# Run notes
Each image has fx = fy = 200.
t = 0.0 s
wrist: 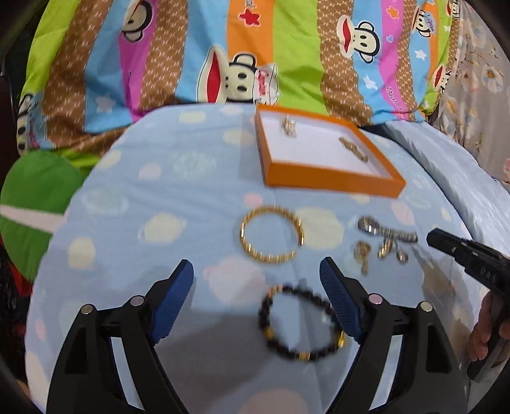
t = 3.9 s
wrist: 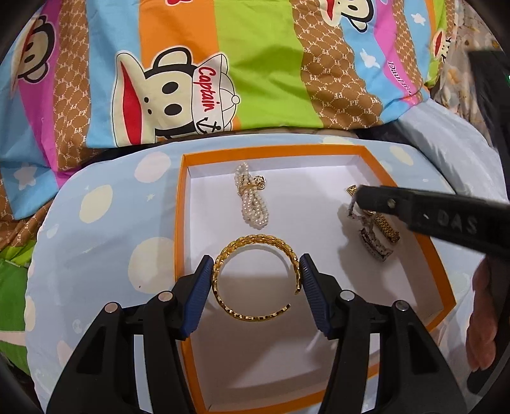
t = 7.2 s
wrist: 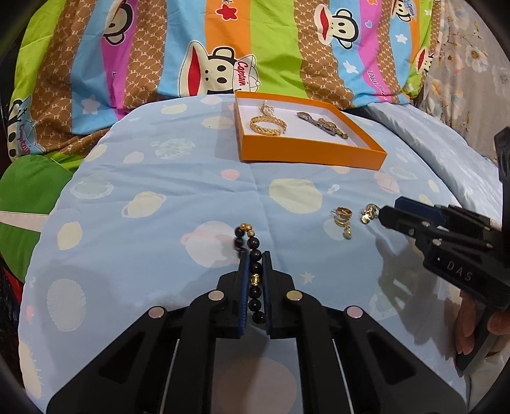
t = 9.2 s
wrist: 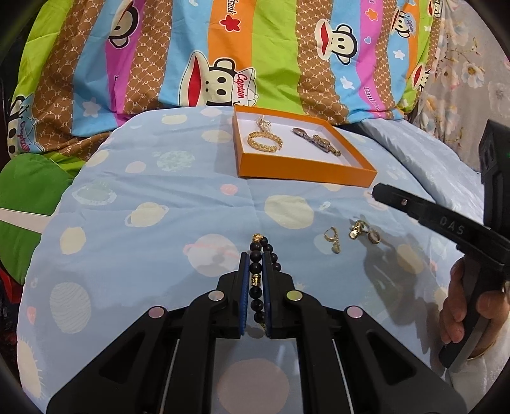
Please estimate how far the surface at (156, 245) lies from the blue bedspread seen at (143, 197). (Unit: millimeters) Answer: About 64 mm apart.
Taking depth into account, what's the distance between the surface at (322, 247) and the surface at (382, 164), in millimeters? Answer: Somewhere around 314 mm.
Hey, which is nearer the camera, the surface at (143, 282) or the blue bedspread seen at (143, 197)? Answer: Closer: the surface at (143, 282)
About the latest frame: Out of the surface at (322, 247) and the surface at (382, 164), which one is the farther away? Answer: That would be the surface at (382, 164).
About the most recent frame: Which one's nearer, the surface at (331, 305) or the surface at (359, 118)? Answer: Closer: the surface at (331, 305)
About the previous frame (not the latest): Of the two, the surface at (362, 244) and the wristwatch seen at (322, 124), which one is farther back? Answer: The wristwatch seen at (322, 124).
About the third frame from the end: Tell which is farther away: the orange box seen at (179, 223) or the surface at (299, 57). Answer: The surface at (299, 57) is further away.
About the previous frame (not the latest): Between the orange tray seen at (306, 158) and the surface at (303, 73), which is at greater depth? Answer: That would be the surface at (303, 73).
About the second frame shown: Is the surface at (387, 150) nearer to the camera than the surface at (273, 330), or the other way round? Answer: The surface at (273, 330), I think.
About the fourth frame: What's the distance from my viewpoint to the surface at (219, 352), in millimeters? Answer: About 103 mm.
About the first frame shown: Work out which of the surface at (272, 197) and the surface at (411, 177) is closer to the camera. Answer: It looks like the surface at (272, 197) is nearer.
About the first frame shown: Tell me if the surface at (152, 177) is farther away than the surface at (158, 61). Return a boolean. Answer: false
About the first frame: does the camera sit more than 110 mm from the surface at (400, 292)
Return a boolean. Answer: true
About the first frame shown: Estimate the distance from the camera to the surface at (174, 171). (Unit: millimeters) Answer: About 214 mm.
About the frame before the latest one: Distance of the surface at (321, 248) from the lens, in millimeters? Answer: Roughly 151 mm from the viewpoint.
